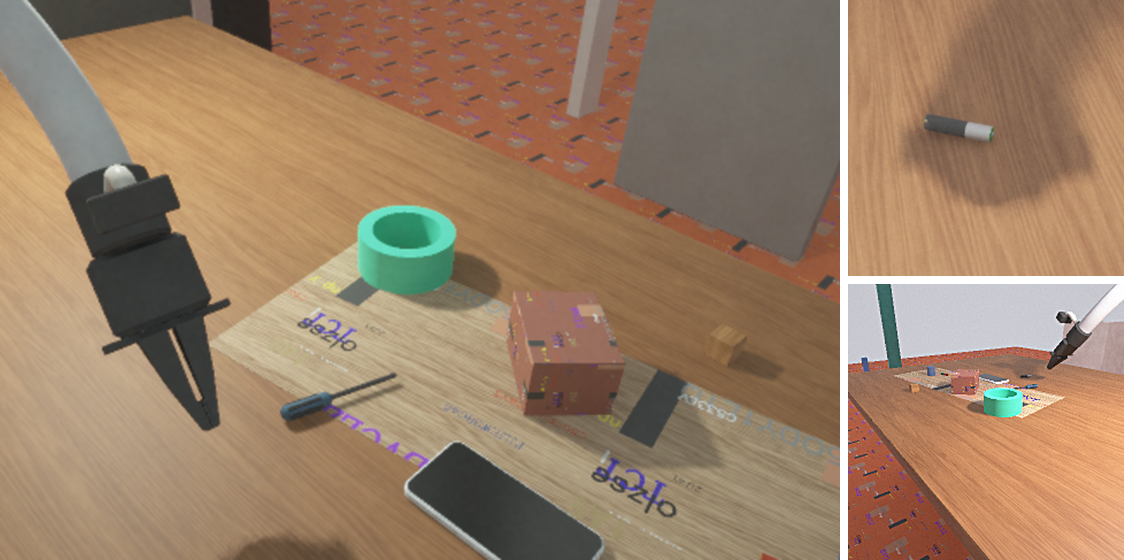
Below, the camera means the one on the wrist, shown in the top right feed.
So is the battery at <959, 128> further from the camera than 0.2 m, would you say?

Yes.

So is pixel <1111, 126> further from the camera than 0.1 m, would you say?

Yes.

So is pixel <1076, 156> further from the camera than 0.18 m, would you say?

Yes.

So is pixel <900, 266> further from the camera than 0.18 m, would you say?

Yes.

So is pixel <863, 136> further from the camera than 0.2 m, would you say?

Yes.

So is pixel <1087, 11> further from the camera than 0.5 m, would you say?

No.

